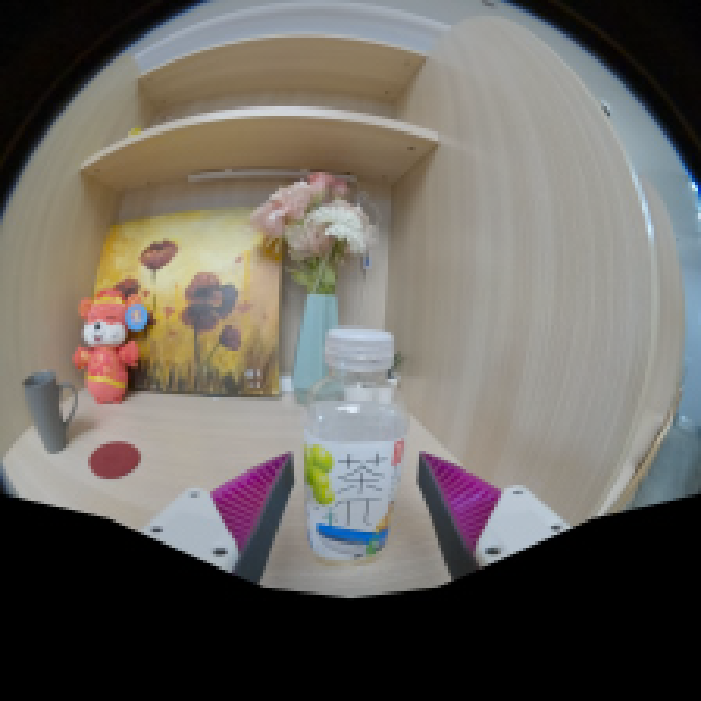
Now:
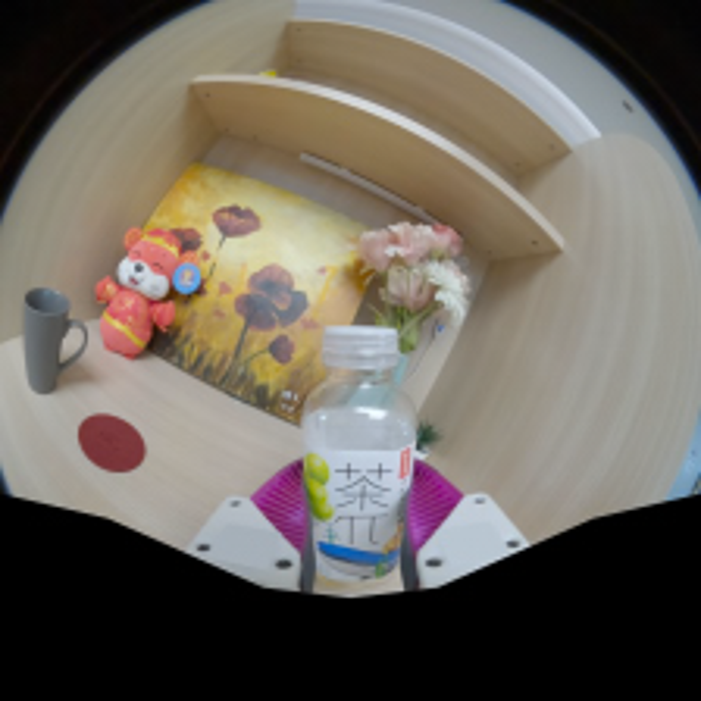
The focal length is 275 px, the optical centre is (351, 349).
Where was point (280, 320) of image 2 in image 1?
[220, 315]
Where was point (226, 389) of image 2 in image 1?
[201, 391]
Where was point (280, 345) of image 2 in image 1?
[227, 335]
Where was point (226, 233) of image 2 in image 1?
[155, 267]
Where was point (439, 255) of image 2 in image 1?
[322, 199]
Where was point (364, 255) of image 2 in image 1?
[264, 230]
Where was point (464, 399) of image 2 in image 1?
[409, 314]
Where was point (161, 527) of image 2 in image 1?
[154, 503]
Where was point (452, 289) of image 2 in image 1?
[341, 221]
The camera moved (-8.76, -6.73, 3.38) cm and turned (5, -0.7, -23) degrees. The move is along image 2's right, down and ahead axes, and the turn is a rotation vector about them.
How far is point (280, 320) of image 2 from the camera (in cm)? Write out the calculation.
Same point in image 1: (220, 315)
Lens distortion: too large to triangulate
Depth ≈ 46.8 cm
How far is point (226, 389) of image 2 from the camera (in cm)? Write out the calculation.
Same point in image 1: (201, 391)
Lens distortion: too large to triangulate
Depth ≈ 44.6 cm
